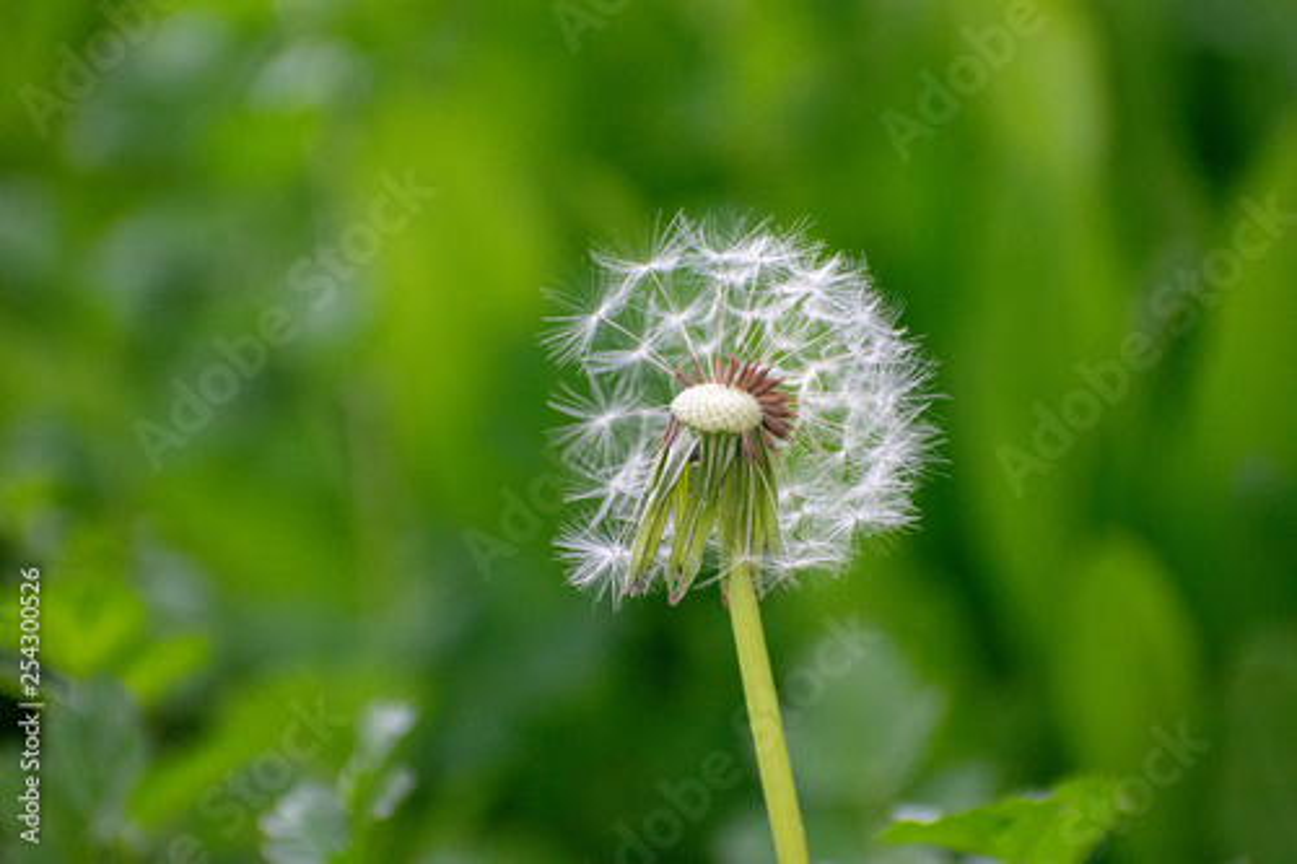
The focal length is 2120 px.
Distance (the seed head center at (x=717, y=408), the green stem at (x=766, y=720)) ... 34 mm
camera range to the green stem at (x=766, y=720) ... 226 mm
